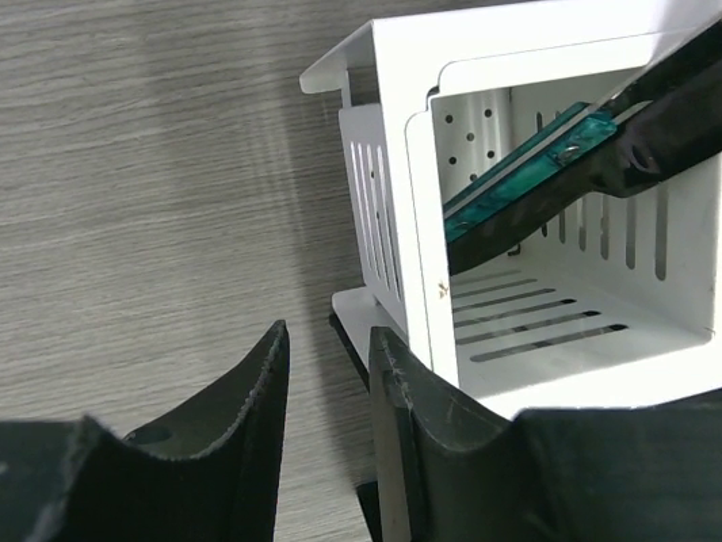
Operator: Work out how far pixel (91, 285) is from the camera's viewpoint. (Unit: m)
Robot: That's 0.229 m.
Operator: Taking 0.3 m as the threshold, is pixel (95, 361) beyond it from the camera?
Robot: No.
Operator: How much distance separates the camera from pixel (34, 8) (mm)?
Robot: 199 mm or so.
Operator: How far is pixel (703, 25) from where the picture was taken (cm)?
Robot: 11.8 cm.
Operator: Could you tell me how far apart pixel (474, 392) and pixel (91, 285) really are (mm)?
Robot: About 173 mm, straight-line.
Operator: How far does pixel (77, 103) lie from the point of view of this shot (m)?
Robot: Roughly 0.211 m.
